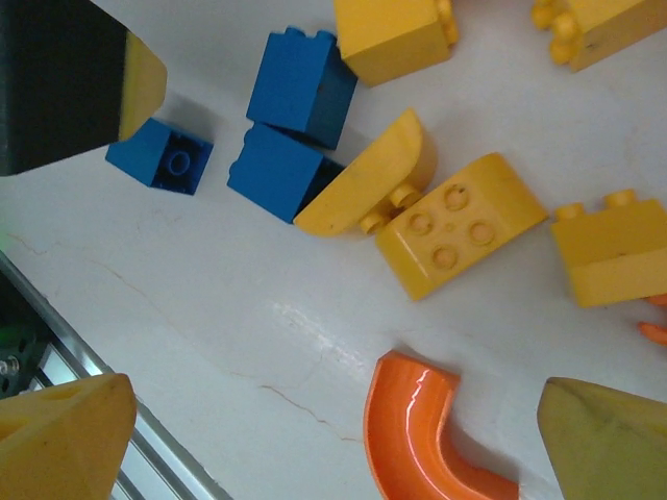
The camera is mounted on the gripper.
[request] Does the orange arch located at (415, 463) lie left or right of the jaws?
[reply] Right.
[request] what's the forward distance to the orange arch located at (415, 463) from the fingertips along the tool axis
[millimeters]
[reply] 39 mm.
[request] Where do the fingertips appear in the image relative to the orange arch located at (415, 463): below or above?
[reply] Above.
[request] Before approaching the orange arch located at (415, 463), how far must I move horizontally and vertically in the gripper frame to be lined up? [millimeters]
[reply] 32 mm to the right / 78 mm down.
